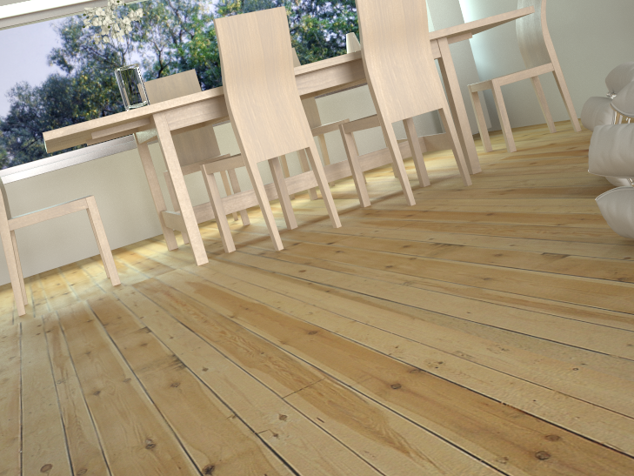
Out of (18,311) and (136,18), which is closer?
(18,311)

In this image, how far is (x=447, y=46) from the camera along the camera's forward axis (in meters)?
3.90

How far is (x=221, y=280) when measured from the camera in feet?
9.89

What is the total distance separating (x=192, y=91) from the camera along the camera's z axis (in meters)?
4.90

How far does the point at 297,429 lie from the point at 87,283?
9.57 feet

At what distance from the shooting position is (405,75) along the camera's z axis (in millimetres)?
3545

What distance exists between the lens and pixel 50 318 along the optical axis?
10.8ft

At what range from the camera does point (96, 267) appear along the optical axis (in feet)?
15.2

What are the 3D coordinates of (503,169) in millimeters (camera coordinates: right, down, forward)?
(937, -346, 3867)

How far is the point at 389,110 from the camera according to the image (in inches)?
138

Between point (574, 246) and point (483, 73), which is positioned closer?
point (574, 246)

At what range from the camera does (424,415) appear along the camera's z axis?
1278 mm

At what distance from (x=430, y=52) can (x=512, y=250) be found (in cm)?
167

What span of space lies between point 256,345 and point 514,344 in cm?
73

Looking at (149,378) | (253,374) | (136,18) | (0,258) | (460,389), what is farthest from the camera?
(0,258)

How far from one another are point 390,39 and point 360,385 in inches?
92.1

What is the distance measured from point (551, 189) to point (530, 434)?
1.98 m

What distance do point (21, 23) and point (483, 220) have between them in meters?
4.15

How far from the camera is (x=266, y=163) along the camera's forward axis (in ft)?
19.0

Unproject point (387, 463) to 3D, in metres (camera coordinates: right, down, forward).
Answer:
(0.10, 0.33, 1.15)

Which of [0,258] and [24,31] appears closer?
[0,258]

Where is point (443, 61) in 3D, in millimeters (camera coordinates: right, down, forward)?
(646, -903, 3896)

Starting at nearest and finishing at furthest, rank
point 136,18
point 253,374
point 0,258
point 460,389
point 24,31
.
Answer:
1. point 460,389
2. point 253,374
3. point 136,18
4. point 0,258
5. point 24,31
